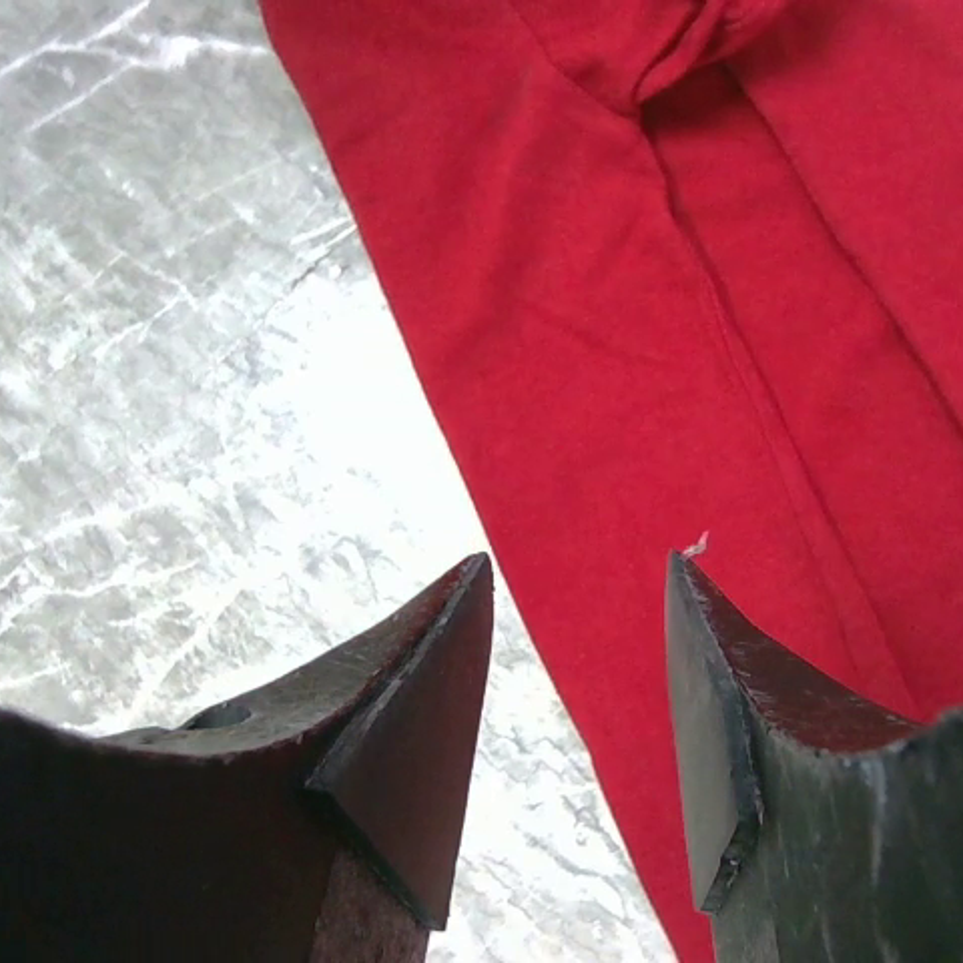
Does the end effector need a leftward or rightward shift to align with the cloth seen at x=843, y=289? right
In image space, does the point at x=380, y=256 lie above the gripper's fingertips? yes
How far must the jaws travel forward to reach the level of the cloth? 5.3 inches
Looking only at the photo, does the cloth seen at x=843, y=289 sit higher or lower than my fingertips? higher
